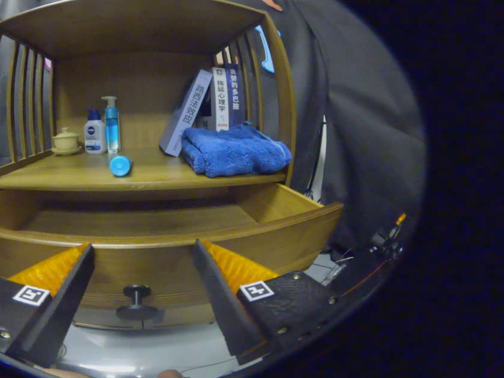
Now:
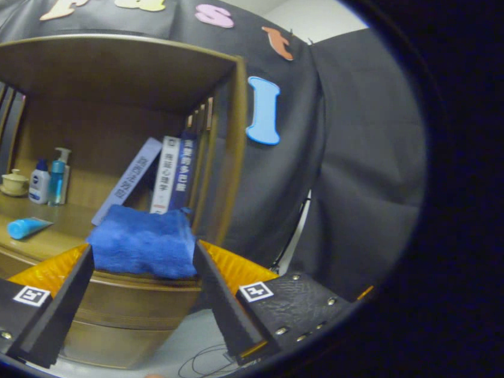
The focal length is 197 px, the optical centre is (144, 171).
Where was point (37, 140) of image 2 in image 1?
[74, 100]
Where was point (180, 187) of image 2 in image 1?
[235, 106]
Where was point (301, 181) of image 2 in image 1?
[315, 106]
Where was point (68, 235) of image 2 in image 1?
[154, 165]
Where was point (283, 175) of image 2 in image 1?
[300, 102]
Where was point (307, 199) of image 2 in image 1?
[324, 123]
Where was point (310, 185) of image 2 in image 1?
[323, 110]
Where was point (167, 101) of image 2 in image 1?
[198, 42]
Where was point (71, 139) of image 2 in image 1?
[109, 90]
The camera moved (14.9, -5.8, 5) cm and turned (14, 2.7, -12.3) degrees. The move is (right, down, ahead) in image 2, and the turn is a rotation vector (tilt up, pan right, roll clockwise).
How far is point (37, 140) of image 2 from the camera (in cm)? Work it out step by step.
In image 1: (74, 100)
Lens distortion: too large to triangulate
Depth ≈ 57.7 cm
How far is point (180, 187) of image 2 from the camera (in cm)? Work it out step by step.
In image 1: (235, 106)
Lens distortion: too large to triangulate
Depth ≈ 40.7 cm
